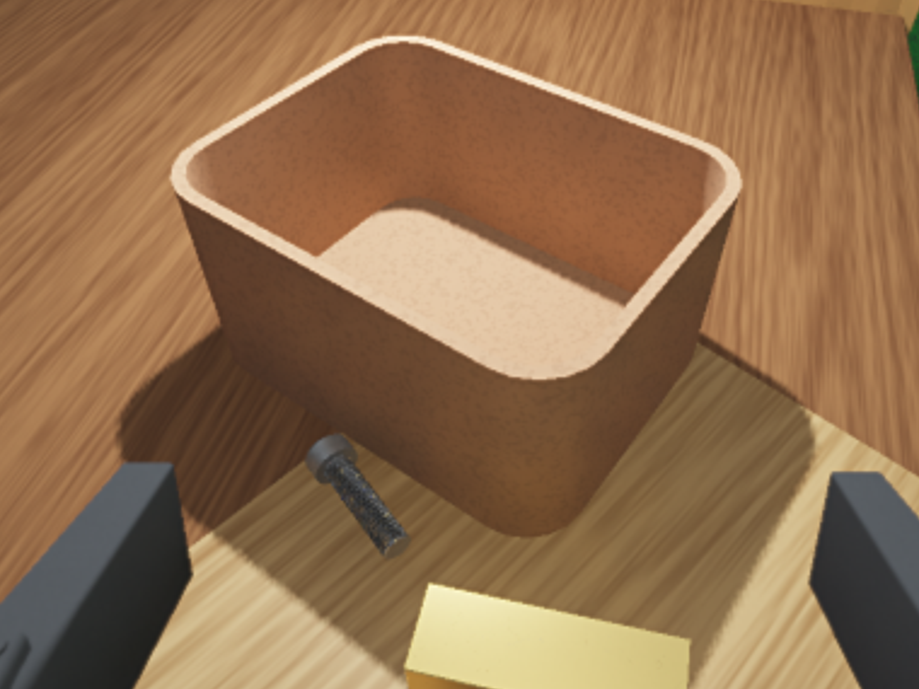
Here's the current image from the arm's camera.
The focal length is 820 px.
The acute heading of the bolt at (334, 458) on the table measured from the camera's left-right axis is 54°.
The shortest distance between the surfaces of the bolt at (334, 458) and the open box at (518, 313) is 0.3 inches.
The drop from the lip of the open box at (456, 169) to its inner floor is 4.7 inches.
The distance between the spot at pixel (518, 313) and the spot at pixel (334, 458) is 6.0 inches.
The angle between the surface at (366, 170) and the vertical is 0°.
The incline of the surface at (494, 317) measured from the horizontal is 0°.
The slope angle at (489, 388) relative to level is 90°.
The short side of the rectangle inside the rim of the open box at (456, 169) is 7.0 inches.
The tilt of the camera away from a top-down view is 42°.
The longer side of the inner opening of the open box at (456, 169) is 9.2 inches.
